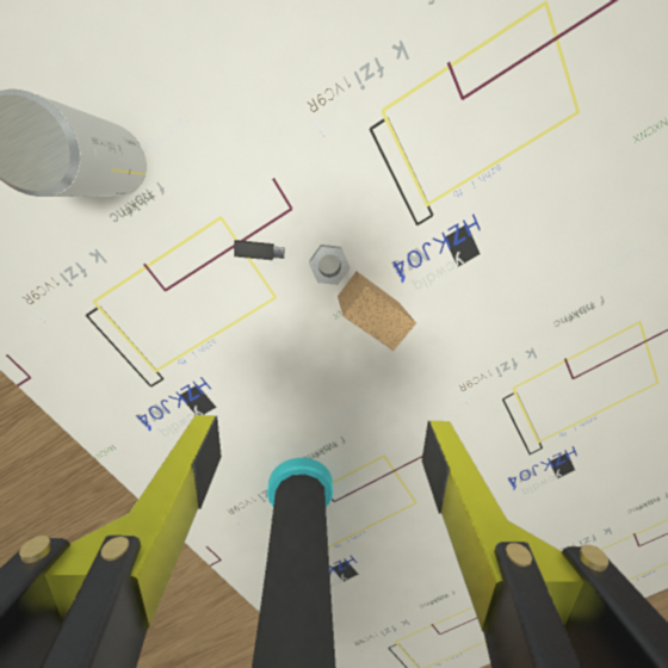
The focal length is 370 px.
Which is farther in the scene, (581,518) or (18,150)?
(581,518)

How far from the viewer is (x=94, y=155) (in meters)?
0.274

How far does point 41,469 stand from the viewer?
1501 mm

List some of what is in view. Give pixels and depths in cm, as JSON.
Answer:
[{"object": "can", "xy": [65, 150], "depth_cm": 25.1}, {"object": "box", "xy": [375, 311], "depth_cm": 35.4}, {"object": "nut", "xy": [332, 276], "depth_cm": 40.2}, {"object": "plug", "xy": [258, 251], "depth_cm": 39.4}]

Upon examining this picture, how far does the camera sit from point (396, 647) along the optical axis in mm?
659

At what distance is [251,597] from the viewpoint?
59.0cm

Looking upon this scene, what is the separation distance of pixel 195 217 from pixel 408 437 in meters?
0.377

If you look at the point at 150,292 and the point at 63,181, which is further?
the point at 150,292

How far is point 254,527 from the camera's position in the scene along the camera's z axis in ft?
1.771

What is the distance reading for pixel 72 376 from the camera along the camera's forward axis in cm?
43.9

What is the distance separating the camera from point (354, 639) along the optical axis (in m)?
0.644

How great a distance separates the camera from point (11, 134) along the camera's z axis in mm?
246

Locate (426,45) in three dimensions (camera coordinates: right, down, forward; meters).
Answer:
(0.087, -0.270, 0.346)

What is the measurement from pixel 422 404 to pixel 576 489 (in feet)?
0.962

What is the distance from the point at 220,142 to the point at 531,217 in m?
0.338

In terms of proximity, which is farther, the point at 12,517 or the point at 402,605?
the point at 12,517

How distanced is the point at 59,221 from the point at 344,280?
301mm

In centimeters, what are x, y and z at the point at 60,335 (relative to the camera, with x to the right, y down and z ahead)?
(-31.2, 0.2, 42.1)
